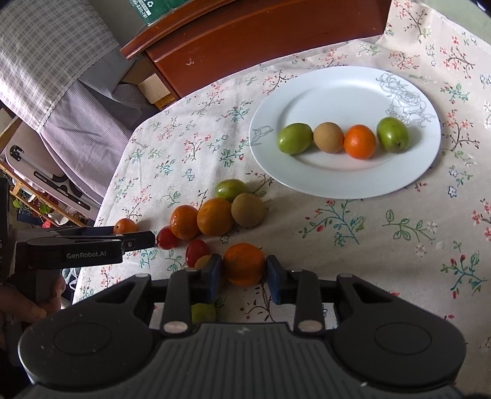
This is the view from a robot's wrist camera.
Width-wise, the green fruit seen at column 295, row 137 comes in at 3.3 centimetres.
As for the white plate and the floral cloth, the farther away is the white plate.
